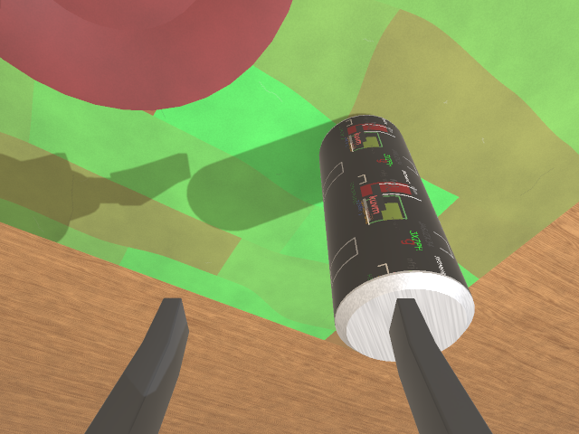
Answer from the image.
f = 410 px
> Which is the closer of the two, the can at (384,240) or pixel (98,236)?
The can at (384,240) is the nearer one.
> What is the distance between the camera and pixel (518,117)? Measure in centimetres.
Estimated at 24.6 centimetres.
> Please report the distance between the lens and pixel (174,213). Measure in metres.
I'd estimate 0.294 metres.
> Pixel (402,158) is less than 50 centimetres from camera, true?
Yes
